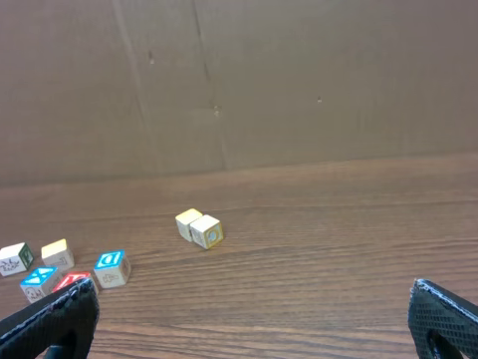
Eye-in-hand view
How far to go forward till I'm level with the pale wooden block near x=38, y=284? Around 21.0 cm forward.
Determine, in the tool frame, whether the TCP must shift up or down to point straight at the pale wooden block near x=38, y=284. It's down.
